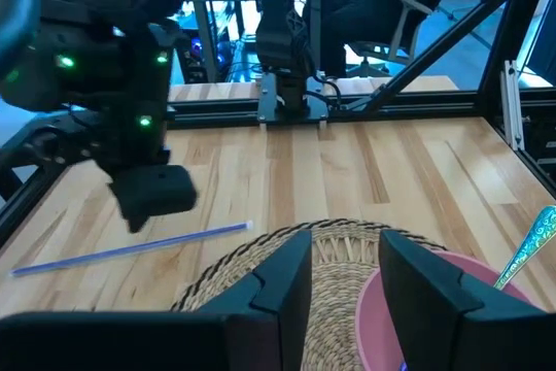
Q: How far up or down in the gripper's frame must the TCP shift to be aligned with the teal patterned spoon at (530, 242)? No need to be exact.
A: down: 8 centimetres
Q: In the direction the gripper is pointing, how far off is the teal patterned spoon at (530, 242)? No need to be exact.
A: about 16 centimetres
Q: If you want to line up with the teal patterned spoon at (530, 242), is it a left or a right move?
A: right
